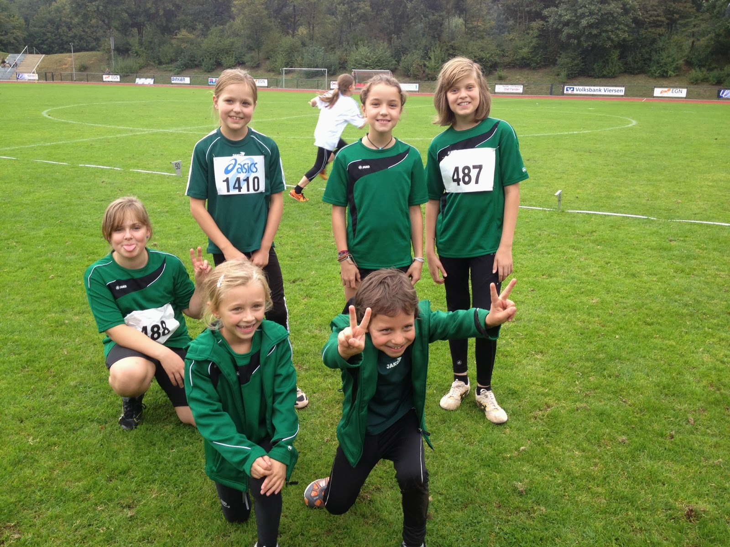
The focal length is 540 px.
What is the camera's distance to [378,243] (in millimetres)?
3385

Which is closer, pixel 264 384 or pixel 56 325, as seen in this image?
pixel 264 384

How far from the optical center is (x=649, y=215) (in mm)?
8422

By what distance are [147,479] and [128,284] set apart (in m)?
1.17

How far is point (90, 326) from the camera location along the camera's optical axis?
16.2 ft

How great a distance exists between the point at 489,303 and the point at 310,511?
1.64m

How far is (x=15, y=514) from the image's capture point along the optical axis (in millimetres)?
2826

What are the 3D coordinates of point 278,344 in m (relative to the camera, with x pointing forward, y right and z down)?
(2.67, -0.42, 0.35)

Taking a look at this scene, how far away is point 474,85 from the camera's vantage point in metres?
3.25

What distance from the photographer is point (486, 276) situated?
3525 mm

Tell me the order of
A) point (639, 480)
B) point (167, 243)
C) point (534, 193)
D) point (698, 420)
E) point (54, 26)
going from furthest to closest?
point (54, 26), point (534, 193), point (167, 243), point (698, 420), point (639, 480)

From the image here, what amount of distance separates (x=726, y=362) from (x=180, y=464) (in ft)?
13.8

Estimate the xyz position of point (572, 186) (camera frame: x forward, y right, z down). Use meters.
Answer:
(10.38, 3.98, -1.68)

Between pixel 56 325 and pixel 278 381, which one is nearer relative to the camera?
pixel 278 381

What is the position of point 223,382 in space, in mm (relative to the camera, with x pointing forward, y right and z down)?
(2564, -670, 516)

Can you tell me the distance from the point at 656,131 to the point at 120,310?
19.2 meters

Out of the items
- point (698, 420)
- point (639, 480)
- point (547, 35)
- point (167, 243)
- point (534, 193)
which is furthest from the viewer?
point (547, 35)

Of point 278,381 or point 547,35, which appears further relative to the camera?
point 547,35

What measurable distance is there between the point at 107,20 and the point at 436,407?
87036mm

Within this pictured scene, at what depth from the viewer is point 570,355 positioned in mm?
4508

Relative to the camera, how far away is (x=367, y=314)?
221cm

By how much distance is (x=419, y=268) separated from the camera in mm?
3465

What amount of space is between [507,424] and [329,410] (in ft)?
4.01
